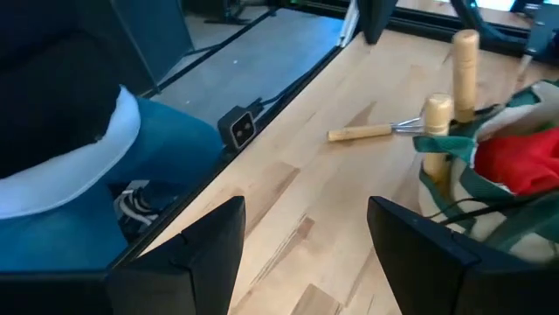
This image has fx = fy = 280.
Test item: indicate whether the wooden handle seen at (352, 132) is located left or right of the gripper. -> right
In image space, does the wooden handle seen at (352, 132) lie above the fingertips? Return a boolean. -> true
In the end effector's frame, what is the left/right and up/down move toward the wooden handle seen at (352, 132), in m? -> right: 0.087m / down: 0.054m
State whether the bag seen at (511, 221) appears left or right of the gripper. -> right
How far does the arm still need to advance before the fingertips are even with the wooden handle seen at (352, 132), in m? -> roughly 0.303m
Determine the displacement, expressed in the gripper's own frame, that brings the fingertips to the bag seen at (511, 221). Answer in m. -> right: 0.132m / down: 0.044m / forward: 0.056m
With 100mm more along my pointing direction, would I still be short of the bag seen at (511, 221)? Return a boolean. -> false
